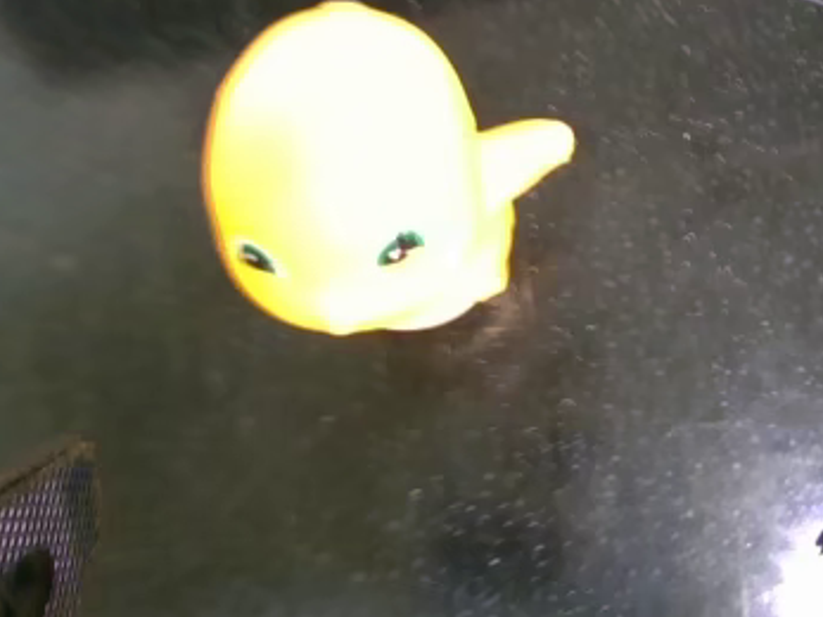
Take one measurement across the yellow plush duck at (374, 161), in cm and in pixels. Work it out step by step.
Real size ≈ 6.7 cm
Edge pixels: (294, 323), (434, 43)
Size in pixels = √((434 − 294)² + (323 − 43)²) = 313 px
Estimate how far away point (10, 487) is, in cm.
8.0
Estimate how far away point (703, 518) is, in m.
0.244
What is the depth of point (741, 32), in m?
0.284
